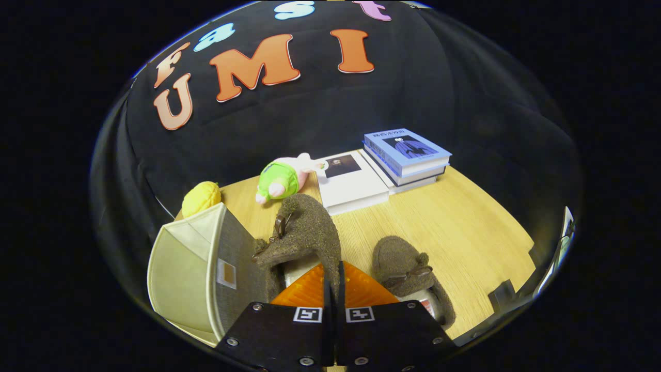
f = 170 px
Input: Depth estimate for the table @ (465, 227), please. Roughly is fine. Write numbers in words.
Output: thirty centimetres
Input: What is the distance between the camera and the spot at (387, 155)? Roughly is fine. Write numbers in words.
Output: forty-two centimetres
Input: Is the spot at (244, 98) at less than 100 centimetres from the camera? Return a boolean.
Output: true
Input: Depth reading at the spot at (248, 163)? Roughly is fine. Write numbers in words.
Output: sixty-nine centimetres
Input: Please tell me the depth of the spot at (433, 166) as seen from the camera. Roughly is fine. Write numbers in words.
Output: thirty-eight centimetres
